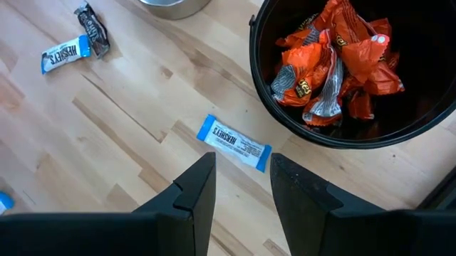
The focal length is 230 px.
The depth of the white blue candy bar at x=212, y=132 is 29 cm.
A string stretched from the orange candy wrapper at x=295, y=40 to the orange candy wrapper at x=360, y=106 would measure 9 cm.
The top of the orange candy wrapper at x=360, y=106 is 5 cm above the tabletop.
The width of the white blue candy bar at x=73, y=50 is 3 cm.
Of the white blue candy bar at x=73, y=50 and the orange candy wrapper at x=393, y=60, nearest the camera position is the orange candy wrapper.
